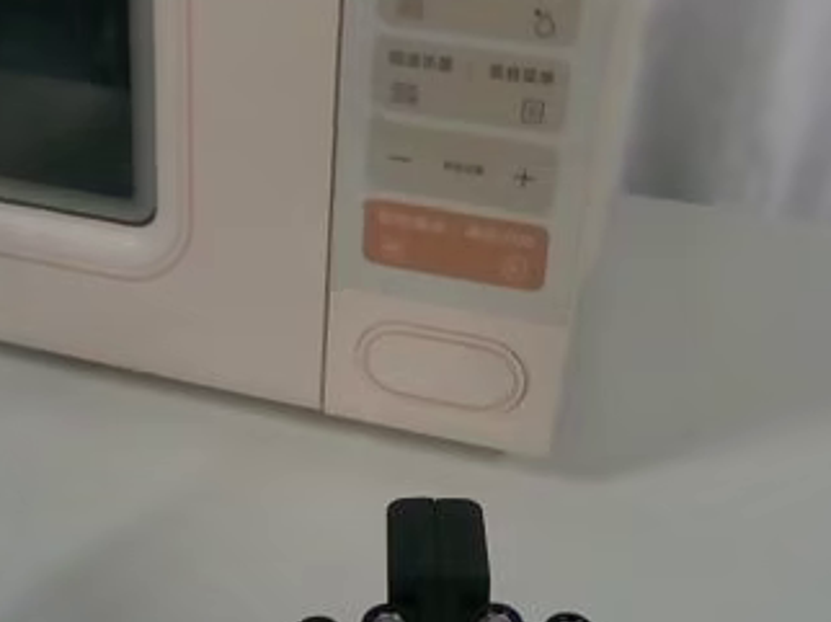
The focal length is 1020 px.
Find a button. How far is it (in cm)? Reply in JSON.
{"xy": [447, 362], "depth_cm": 33.9}
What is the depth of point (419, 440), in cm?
37.1
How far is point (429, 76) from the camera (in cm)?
29.5
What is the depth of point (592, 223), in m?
0.315
